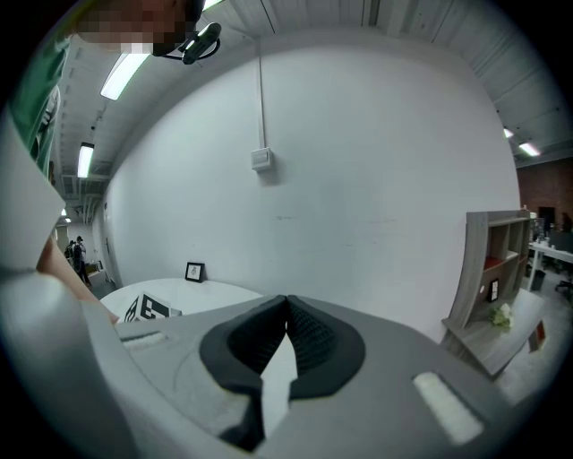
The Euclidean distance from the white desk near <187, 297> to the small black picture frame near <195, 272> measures 19 cm.
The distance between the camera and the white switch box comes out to 53 cm.
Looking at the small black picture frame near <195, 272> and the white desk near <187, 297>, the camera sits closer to the white desk.
